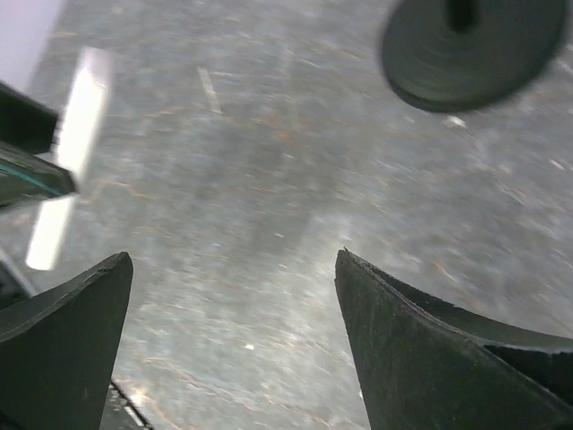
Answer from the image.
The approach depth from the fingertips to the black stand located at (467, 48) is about 16.9 centimetres.
